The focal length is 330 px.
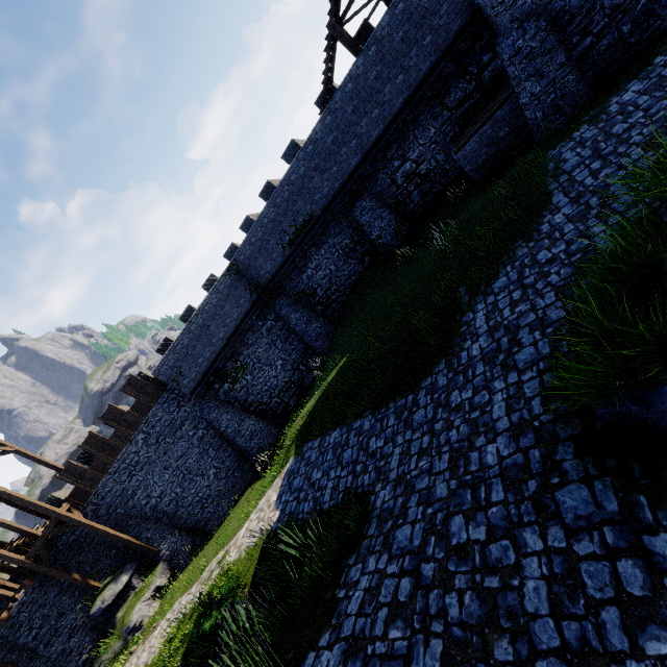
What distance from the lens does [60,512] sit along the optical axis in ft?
61.3

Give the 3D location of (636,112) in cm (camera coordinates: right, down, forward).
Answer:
(731, -535, 805)

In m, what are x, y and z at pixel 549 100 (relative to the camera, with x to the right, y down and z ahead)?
(6.82, -7.34, 10.52)

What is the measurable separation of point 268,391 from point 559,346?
19.5 m

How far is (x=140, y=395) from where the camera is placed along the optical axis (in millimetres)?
20531

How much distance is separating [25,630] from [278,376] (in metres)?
19.4

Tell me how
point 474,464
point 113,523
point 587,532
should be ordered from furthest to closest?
point 113,523 → point 474,464 → point 587,532

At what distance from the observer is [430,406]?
7773 millimetres

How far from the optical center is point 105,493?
20344 mm

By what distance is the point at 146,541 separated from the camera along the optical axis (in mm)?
20422

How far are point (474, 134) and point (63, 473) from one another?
27502 millimetres

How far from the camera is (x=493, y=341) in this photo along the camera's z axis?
7.31 meters

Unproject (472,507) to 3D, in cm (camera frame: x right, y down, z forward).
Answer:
(213, 266, 512)

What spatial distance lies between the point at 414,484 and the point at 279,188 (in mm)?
15832

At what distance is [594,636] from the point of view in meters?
3.31

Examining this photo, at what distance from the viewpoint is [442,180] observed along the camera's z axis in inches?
646

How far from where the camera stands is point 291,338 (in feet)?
76.0

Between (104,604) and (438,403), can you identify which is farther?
(104,604)

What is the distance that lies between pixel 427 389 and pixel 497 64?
1387 cm

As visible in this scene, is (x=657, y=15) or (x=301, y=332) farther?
(x=301, y=332)

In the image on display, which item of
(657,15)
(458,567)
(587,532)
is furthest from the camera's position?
(657,15)

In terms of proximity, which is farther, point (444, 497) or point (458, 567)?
point (444, 497)

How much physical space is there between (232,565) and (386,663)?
910 cm
